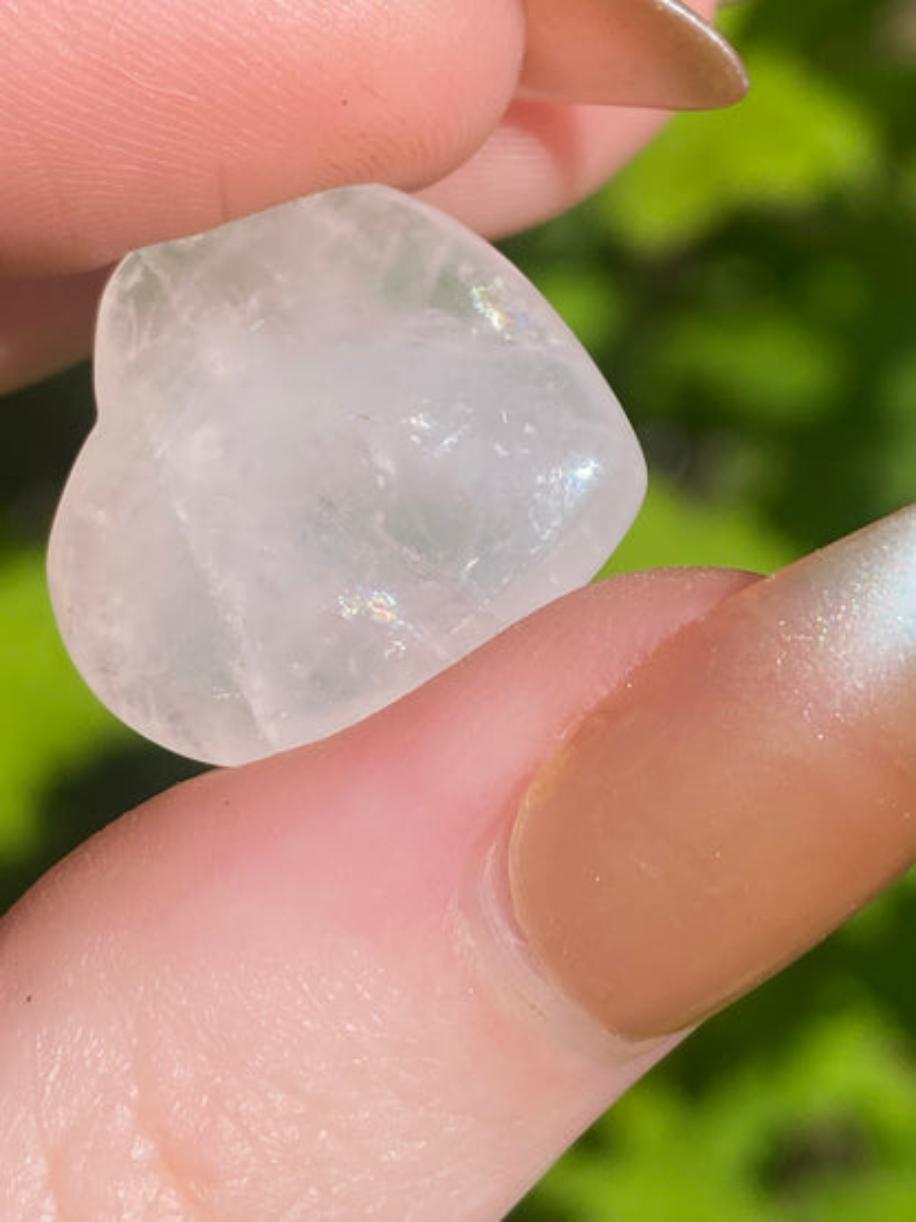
* **depth excess of the spot at pixel x=824, y=18 over the spot at pixel x=197, y=40:** 3.4 centimeters
* **the translucent gemstone depth (from camera):** 9.1 centimeters
* **the spot at pixel x=536, y=723 distance from viewpoint:** 8.9 centimeters
